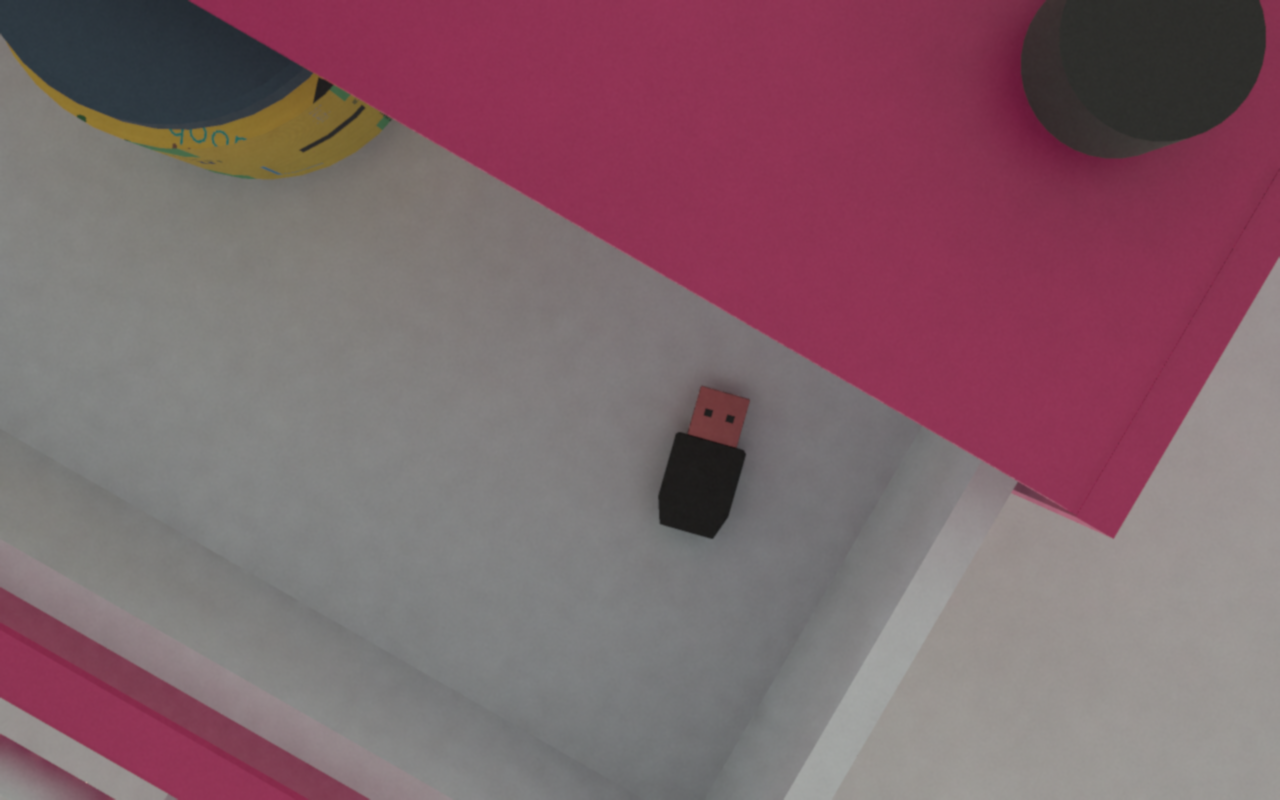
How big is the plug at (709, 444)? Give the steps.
Real span ≈ 3.4 cm
Edge pixels: (685, 531), (725, 392)
Span in pixels = √((725 − 685)² + (531 − 392)²) = 145 px
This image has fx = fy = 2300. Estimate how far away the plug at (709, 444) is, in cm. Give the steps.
Depth = focal length × real span ÷ span in pixels = 2300 × 3.4 ÷ 145 = 53.9 cm
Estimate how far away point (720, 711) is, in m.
0.55
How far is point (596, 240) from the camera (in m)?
0.54
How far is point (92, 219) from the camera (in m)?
0.54
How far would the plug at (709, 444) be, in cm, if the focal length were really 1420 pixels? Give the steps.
Depth = focal length × real span ÷ span in pixels = 1420 × 3.4 ÷ 145 = 33.3 cm
